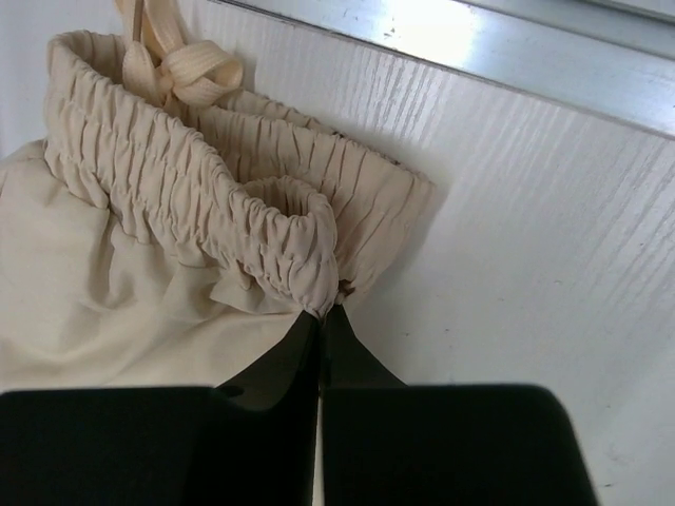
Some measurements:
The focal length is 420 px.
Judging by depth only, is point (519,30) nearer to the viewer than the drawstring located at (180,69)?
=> Yep
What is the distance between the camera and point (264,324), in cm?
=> Roughly 16.0 cm from the viewpoint.
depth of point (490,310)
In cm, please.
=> 14.6 cm or so.
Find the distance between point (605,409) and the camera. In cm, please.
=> Looks like 14.3 cm.
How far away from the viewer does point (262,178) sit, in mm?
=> 151 mm from the camera.
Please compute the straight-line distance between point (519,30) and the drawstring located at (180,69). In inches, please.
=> It comes to 4.4 in.
